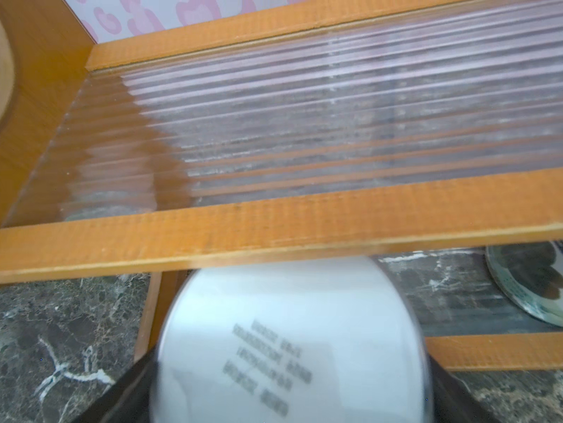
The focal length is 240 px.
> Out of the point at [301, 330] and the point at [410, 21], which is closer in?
The point at [301, 330].
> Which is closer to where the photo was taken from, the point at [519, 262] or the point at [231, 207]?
The point at [231, 207].
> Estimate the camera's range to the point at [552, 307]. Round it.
About 15 cm.
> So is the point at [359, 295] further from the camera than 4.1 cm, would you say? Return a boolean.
True
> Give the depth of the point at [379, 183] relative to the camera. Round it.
About 8 cm.
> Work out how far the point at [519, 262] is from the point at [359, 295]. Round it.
About 16 cm.
